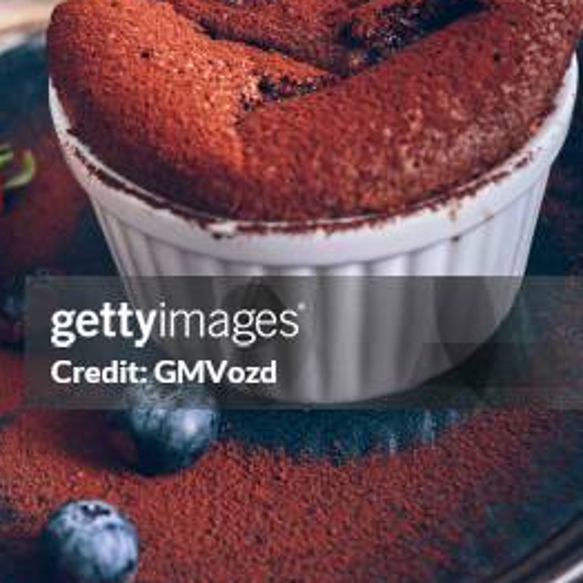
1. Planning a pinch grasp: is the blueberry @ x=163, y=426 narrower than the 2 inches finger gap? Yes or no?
yes
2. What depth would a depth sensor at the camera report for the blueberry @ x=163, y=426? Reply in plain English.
About 14.6 inches from the camera.
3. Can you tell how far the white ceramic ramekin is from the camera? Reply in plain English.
Approximately 14.4 inches.
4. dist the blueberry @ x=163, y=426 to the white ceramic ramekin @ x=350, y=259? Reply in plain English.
~1.7 inches
